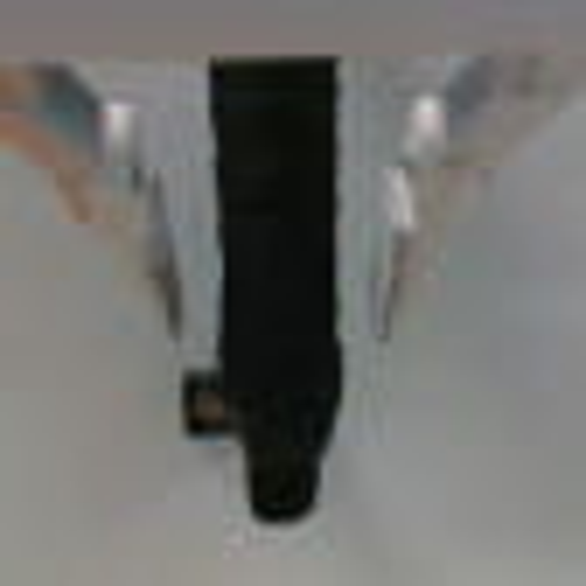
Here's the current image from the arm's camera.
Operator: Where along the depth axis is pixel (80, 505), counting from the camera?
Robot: 247 millimetres
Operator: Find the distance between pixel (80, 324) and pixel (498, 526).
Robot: 162 millimetres
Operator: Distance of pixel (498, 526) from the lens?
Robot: 265 millimetres
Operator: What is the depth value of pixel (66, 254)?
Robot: 234 millimetres
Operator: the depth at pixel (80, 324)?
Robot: 237 millimetres
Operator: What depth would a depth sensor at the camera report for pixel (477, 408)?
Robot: 256 millimetres
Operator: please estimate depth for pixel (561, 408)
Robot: 259 millimetres
